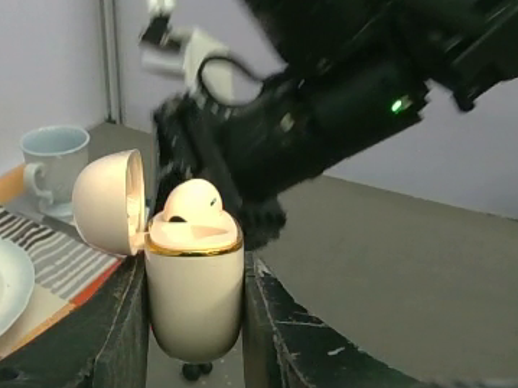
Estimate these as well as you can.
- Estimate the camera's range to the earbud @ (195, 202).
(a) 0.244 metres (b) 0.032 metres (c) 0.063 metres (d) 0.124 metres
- d
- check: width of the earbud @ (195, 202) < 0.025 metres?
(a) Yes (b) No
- a
